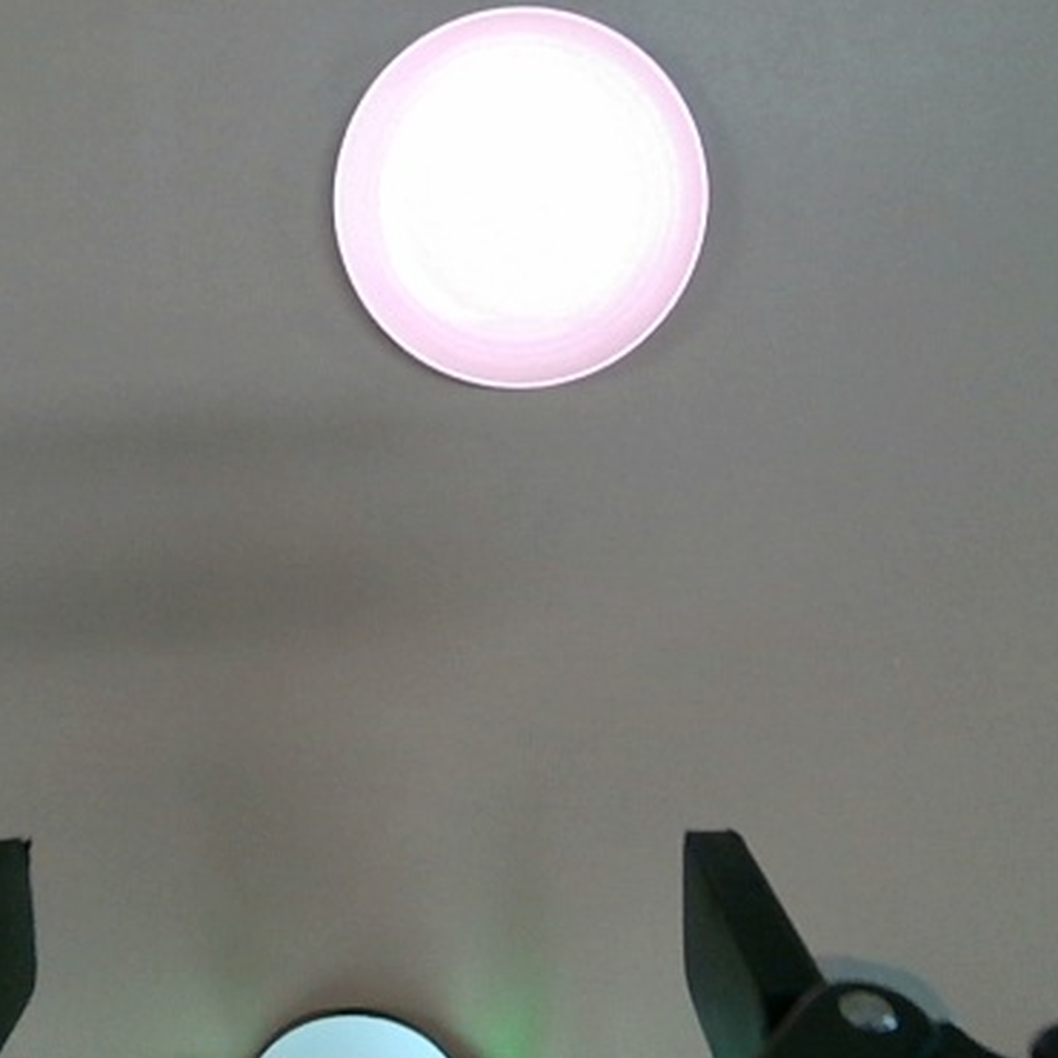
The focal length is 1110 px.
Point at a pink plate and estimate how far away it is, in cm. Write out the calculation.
Position in the image: (518, 195)
Edge pixels: (520, 7), (520, 387)
Apparent size = 387 − 7 = 380 px
Real size ≈ 19.7 cm
Distance from the camera = focal length × real size / apparent size = 1110 × 19.7 / 380 = 57.5 cm
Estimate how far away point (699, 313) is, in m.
0.62
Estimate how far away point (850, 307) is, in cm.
61.5
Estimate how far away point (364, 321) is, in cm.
61.9
